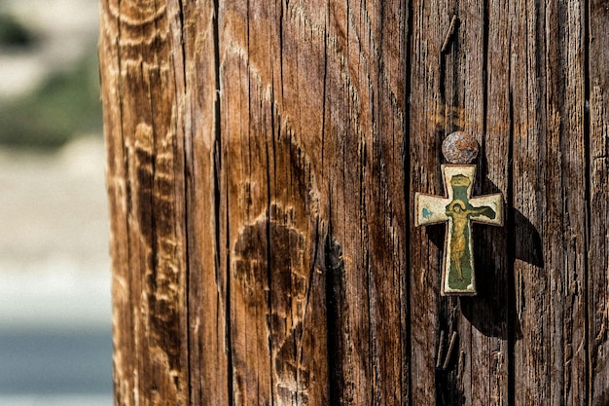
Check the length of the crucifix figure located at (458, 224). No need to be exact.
The span of the crucifix figure located at (458, 224) along its longest direction is 40 millimetres.
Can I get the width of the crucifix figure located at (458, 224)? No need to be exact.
The real width of the crucifix figure located at (458, 224) is roughly 27 millimetres.
